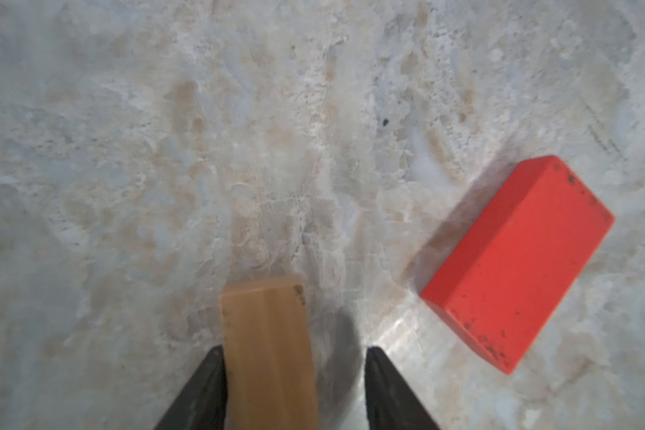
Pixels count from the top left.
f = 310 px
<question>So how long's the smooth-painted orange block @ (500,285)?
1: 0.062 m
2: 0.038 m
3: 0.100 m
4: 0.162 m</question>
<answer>1: 0.062 m</answer>
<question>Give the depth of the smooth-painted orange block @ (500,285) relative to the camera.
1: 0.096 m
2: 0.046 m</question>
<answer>1: 0.096 m</answer>
